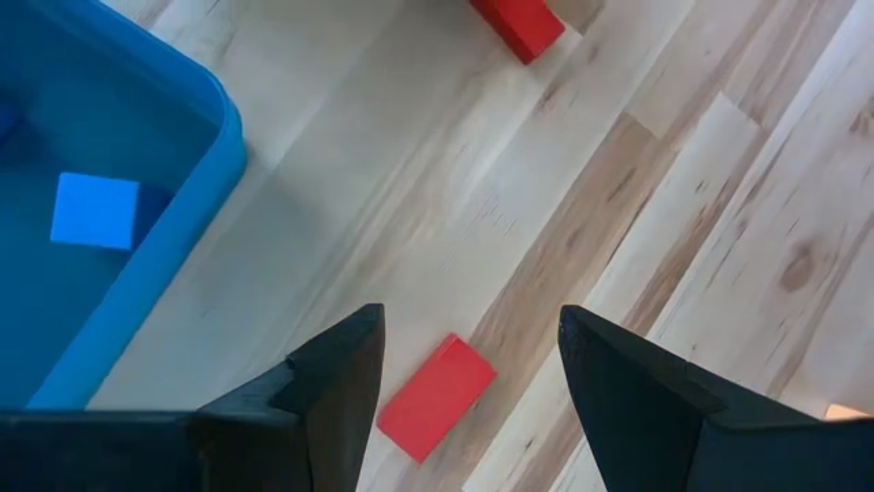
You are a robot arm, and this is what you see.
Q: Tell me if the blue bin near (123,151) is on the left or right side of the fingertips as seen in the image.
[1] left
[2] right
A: 1
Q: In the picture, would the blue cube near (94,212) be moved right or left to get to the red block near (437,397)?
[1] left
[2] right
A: 2
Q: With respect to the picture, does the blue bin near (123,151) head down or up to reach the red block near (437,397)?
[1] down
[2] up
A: 1
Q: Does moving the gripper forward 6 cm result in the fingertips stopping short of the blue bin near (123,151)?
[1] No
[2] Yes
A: 2
